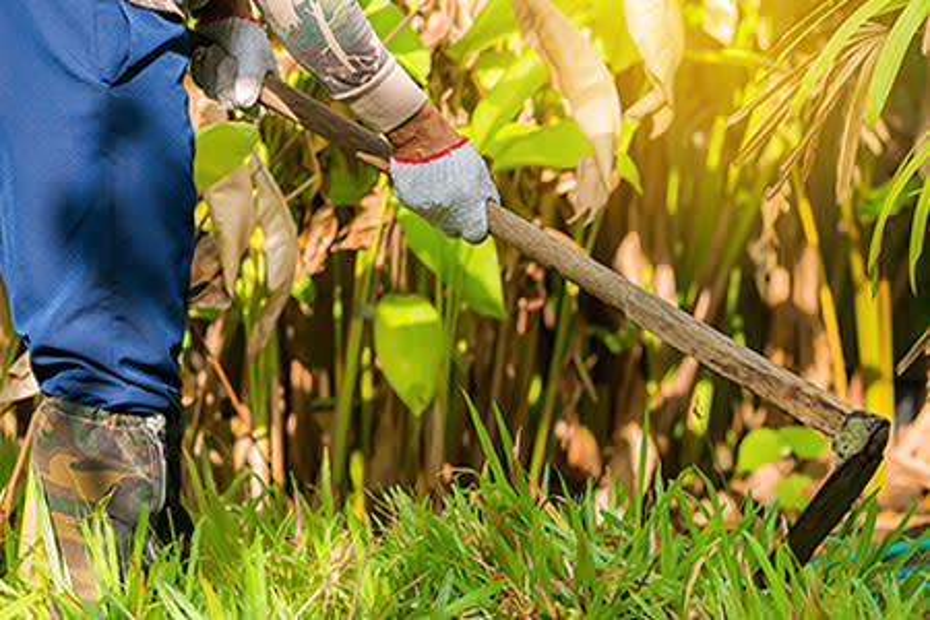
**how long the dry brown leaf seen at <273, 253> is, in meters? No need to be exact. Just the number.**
0.3

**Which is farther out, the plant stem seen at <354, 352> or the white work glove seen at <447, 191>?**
plant stem

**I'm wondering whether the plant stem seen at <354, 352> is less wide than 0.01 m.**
No

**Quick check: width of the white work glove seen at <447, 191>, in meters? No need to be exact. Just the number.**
0.1

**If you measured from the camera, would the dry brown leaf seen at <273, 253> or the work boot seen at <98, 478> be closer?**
work boot

